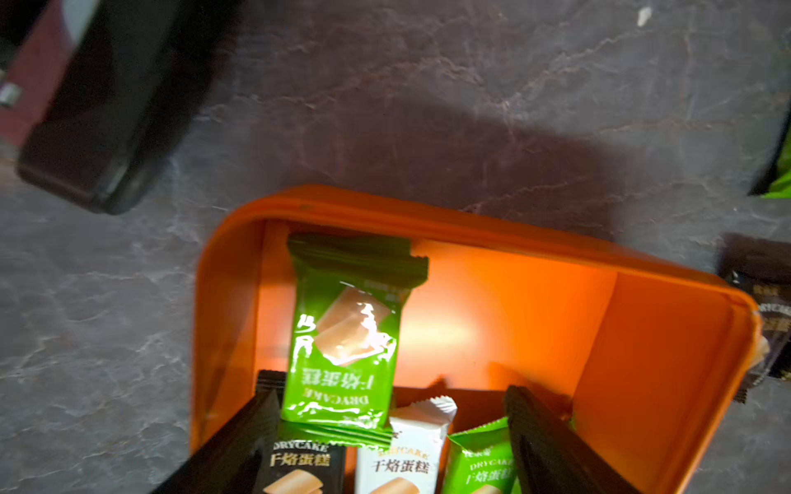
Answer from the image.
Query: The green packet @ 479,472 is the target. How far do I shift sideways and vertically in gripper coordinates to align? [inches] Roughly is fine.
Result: 2 inches to the right, 3 inches down
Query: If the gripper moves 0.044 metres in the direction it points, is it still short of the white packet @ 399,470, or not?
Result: nope
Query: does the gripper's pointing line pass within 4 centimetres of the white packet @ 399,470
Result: nope
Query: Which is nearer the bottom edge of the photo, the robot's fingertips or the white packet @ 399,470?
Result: the white packet @ 399,470
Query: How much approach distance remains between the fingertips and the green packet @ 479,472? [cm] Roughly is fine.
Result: about 2 centimetres
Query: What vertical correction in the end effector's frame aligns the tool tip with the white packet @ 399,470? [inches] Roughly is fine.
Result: 3 inches down
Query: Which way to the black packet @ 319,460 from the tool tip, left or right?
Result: left
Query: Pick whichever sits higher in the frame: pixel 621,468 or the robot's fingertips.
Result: the robot's fingertips
